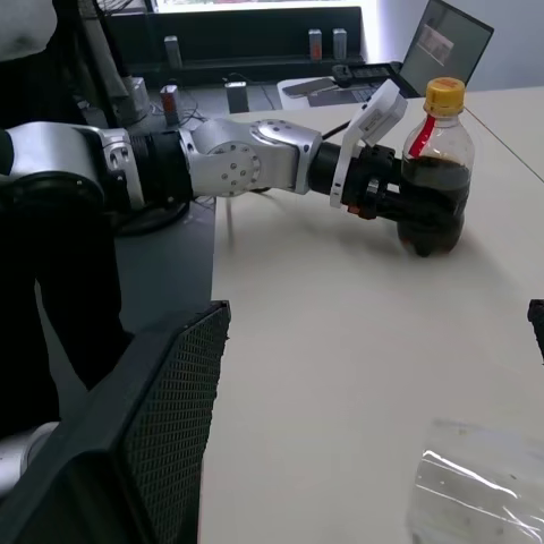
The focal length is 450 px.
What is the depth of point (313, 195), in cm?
51.2
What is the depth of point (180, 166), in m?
0.39
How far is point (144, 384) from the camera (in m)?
0.07
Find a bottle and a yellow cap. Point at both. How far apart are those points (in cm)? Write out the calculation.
Bottle: pixel (439, 147), depth ≈ 37.4 cm
Yellow cap: pixel (444, 93), depth ≈ 35.1 cm
Difference across the image ≈ 3.7 cm
Depth difference = 37.4 - 35.1 = 2.3 cm
Straight-line distance = sqrt(difference across the image^2 + depth difference^2) = sqrt(3.7^2 + 2.3^2) = 4.4 cm
